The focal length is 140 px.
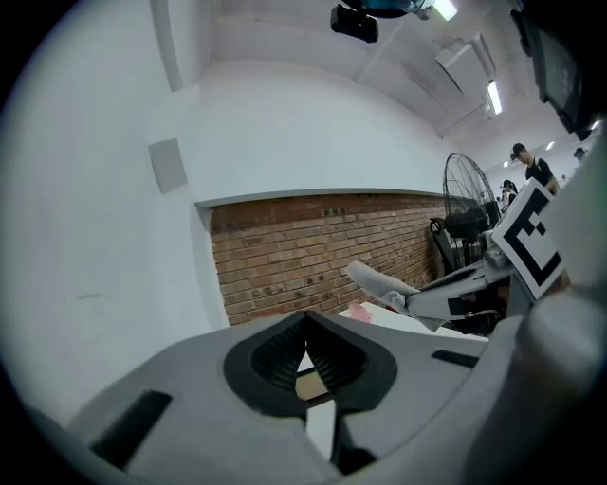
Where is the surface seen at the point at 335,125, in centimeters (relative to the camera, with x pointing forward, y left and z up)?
(90.4, -23.2, 90.0)

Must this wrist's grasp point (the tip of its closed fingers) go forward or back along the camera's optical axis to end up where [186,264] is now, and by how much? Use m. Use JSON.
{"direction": "forward", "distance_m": 0.385}

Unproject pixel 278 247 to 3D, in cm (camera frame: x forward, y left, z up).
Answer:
(82.3, 15.4, -2.9)

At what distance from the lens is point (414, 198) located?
1.327 metres

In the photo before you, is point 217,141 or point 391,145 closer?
point 217,141

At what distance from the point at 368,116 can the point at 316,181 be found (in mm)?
1117

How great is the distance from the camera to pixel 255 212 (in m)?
0.813

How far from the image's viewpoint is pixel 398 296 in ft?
0.519

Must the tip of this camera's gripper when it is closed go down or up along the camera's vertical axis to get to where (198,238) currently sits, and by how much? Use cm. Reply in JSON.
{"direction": "up", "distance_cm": 7.5}

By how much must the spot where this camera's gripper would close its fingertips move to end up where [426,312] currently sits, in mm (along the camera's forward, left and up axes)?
(19, -135, -28)

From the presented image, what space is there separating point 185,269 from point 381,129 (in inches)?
73.96

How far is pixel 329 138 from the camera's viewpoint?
0.862 metres

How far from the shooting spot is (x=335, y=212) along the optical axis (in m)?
0.972

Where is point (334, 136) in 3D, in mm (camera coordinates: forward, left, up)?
(880, -211, 761)

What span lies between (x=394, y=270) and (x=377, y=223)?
419 mm

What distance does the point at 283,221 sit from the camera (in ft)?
2.805

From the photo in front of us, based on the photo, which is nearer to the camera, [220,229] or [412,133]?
[220,229]

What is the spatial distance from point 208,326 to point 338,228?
91.0 centimetres

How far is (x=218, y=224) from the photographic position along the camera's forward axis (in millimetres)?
741

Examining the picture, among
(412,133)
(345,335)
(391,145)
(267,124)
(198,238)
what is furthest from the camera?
(412,133)

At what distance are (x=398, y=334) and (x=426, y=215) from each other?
1.907 m

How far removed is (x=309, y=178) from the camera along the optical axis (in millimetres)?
775

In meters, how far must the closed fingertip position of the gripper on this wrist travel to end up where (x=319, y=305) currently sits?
0.809

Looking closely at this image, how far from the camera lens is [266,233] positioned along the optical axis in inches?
32.07

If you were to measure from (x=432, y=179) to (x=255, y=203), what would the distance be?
1956 mm

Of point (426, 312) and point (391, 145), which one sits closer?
point (426, 312)

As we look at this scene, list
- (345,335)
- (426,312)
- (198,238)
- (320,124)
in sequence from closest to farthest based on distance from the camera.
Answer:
(345,335)
(426,312)
(198,238)
(320,124)
